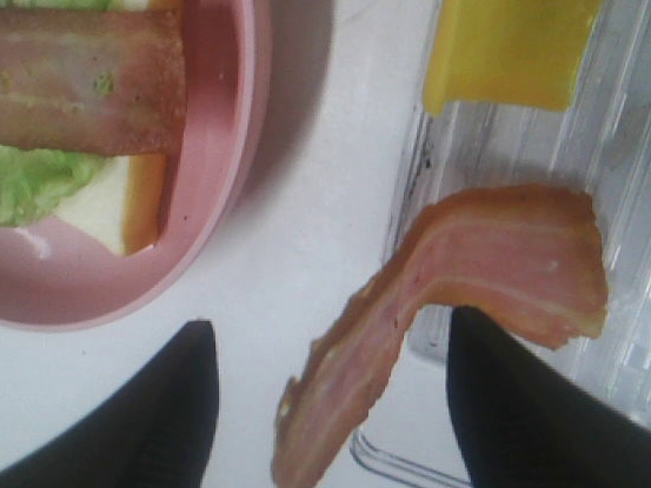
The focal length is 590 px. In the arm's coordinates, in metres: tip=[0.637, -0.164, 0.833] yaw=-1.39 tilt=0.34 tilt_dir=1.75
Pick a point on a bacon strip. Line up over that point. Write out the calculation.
Bacon strip: pixel (40, 78)
Spot straight below the gripper: (402, 213)
Offset right in the picture ≈ -0.111 m
Offset up in the picture ≈ 0.041 m
Picture right, in the arm's axes = (cos(yaw), sin(yaw)) = (cos(-1.39), sin(-1.39)) = (0.180, -0.984)
Picture up, in the arm's axes = (-sin(yaw), cos(yaw)) = (0.984, 0.180)
Move = offset right · picture right + offset up · picture up = -0.111 · (0.180, -0.984) + 0.041 · (0.984, 0.180) = (0.020, 0.117) m
New position = tip + move = (0.637, -0.164) + (0.020, 0.117) = (0.657, -0.047) m
Length of the move = √(0.020² + 0.117²) = 0.119 m
Lined up before the move (within 0.02 m)? 0.119 ≥ 0.02, so no
